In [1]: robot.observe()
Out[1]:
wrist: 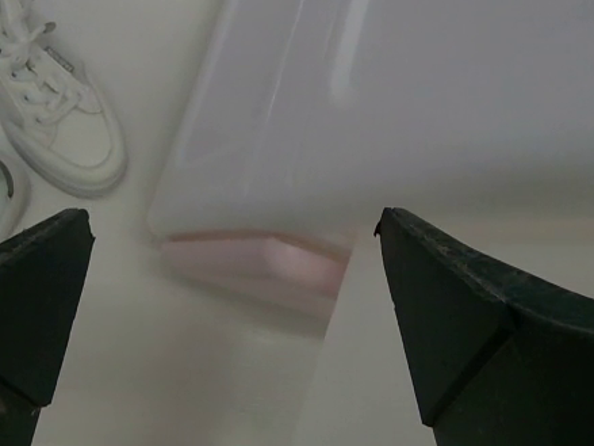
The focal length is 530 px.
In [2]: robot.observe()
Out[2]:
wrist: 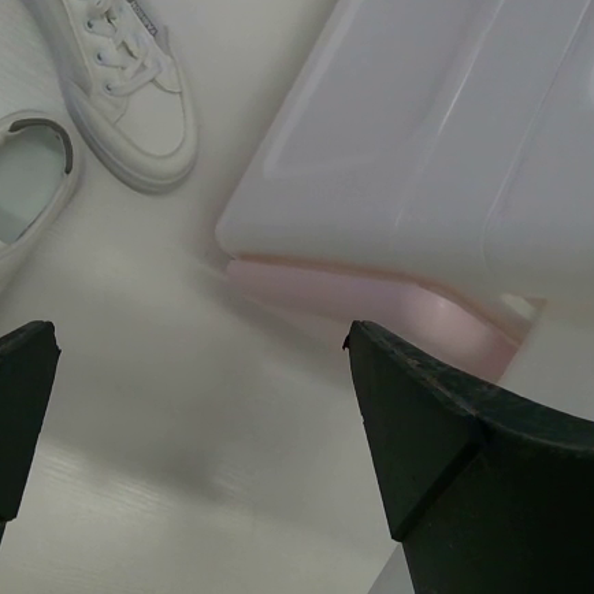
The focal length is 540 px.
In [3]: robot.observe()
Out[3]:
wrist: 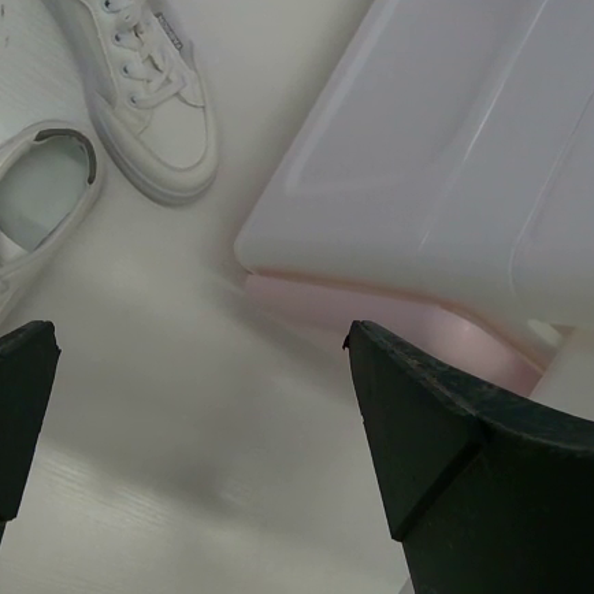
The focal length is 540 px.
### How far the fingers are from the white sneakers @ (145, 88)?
24.2 cm in a straight line.

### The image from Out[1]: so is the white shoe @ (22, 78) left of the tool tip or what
Yes

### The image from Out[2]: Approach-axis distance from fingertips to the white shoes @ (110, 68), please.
Something like 23.2 cm.

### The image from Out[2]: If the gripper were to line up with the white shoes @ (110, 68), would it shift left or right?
The white shoes @ (110, 68)? left.

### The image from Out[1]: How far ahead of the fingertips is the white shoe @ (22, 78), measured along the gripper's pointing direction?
Approx. 21.7 cm.

